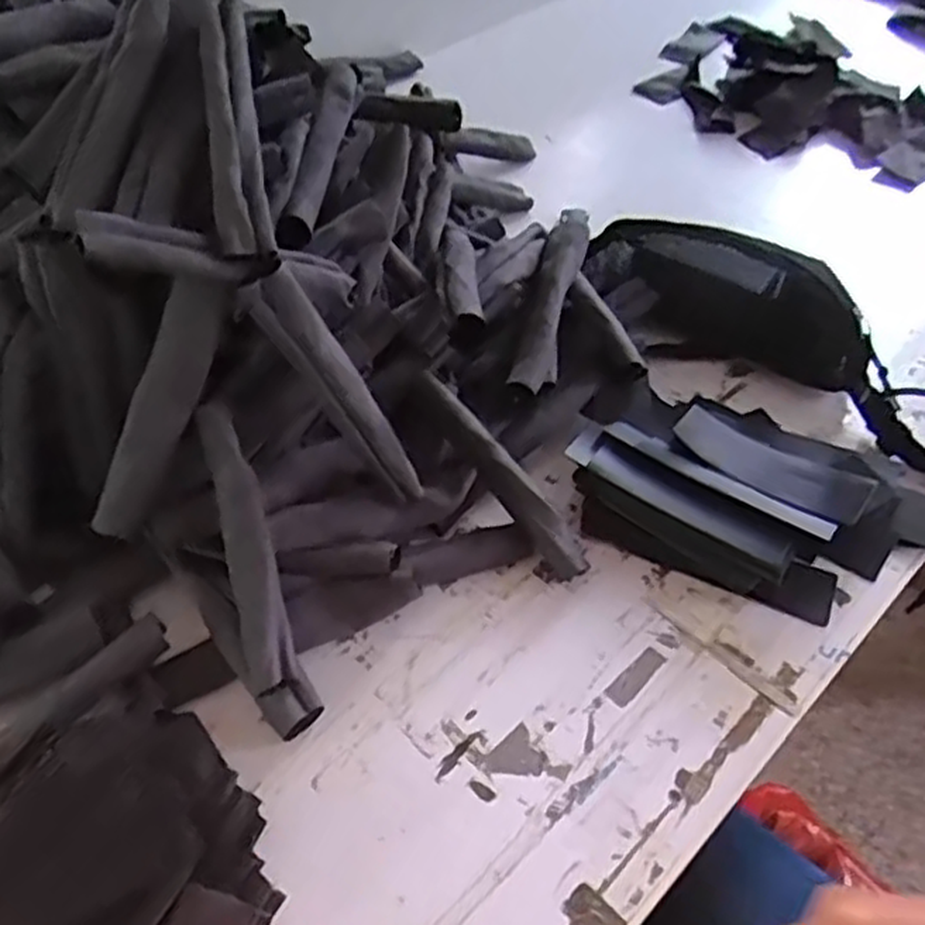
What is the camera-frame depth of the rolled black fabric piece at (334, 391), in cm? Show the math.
Edge pixels: (263, 279), (411, 498)
Actual size across the line of sight ≈ 17.4 cm
Size in pixels = sqrt((411 - 263)^2 + (498 - 279)^2) = 264 px
Focal length ≈ 830 px
Distance = focal length * actual size / size in pixels = 830 * 17.4 / 264 = 54.7 cm
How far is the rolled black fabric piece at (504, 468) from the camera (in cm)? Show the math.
Edge pixels: (419, 375), (582, 573)
Actual size across the line of sight ≈ 19.1 cm
Size in pixels = sqrt((582 - 419)^2 + (573 - 375)^2) = 256 px
Distance = focal length * actual size / size in pixels = 830 * 19.1 / 256 = 61.9 cm
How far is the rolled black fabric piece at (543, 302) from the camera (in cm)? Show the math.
Edge pixels: (578, 209), (530, 394)
Actual size across the line of sight ≈ 15.8 cm
Size in pixels = sqrt((578 - 530)^2 + (394 - 209)^2) = 191 px
Distance = focal length * actual size / size in pixels = 830 * 15.8 / 191 = 68.7 cm
